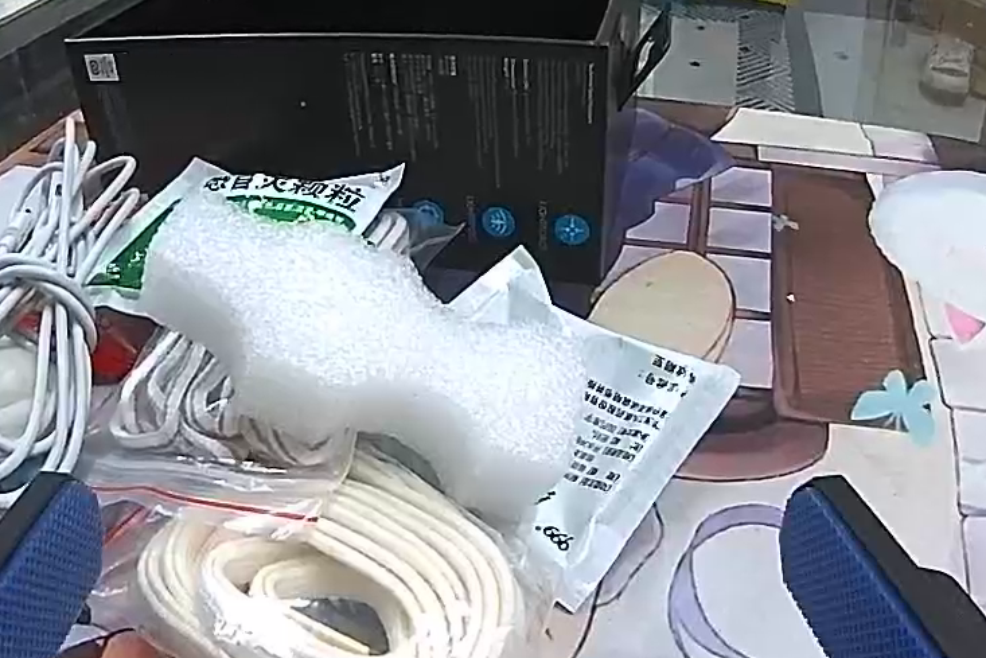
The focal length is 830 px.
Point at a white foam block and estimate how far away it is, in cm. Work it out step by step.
Location: (365, 333)
Opposite edges: (146, 259), (571, 443)
Size in the image = √((571 - 146)² + (443 - 259)²) = 463 px
Real size ≈ 9.1 cm
Depth = focal length · real size / size in the image = 830 · 9.1 / 463 = 16.3 cm
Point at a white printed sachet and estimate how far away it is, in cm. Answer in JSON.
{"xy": [620, 440], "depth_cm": 17.5}
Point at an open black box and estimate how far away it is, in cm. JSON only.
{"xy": [365, 77], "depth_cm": 22.6}
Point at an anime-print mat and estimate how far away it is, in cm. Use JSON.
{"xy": [809, 373], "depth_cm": 20.3}
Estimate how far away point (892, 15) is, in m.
0.531
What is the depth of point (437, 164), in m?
0.235
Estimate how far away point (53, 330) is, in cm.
18.8
